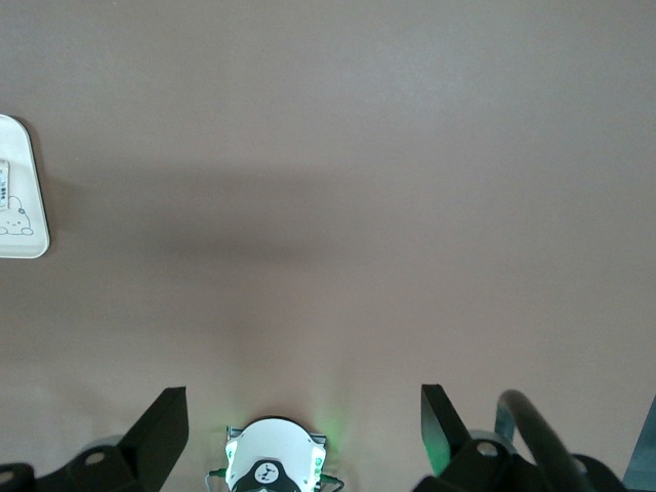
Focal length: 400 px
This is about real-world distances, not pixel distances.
The straight-line distance between point [516, 217] and point [566, 446] is 47 cm.
The camera's distance to point [566, 446] comes out to 74 cm.
The distance separating point [156, 208] and point [151, 294] is roughly 15 cm.
In this image, the depth of point [156, 208] is roughly 62 cm.
Point [151, 294] is at a depth of 66 cm.
As far as I can tell, point [53, 360] is 71 cm from the camera.
Between point [249, 472] and point [53, 360], the distance is 41 cm.
